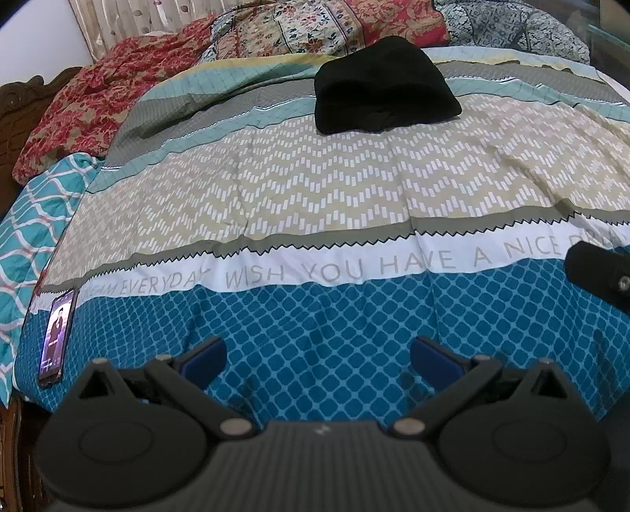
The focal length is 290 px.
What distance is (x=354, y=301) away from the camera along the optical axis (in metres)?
0.214

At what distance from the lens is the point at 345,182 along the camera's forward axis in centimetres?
30.0

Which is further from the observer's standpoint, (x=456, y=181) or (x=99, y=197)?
(x=99, y=197)

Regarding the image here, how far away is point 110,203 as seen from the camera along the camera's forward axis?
45.3 centimetres

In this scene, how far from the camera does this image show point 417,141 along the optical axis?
0.317m

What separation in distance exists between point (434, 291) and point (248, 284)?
0.151m

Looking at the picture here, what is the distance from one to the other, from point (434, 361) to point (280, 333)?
0.382 feet

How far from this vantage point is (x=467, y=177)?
261 millimetres

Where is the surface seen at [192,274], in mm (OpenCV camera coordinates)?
(-125, 6, 265)

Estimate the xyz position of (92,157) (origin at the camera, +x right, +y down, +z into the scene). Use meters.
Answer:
(-0.636, -0.307, 0.580)

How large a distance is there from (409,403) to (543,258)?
6.09 inches

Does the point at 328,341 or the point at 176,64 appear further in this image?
the point at 176,64

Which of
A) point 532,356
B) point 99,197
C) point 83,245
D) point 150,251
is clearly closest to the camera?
point 532,356

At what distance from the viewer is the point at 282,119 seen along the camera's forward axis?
43.6cm

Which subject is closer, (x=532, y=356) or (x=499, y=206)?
(x=532, y=356)

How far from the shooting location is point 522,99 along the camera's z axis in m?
0.328

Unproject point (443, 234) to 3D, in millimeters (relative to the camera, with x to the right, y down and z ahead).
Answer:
(102, -28, 228)

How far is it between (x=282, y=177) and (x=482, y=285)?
0.808 feet

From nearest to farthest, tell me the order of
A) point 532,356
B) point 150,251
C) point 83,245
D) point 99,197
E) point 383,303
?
point 532,356 → point 383,303 → point 150,251 → point 83,245 → point 99,197

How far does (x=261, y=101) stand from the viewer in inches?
19.92

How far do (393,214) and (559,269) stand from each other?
15.5 cm

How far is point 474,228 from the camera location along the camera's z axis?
0.224m

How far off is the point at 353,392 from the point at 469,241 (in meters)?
0.150
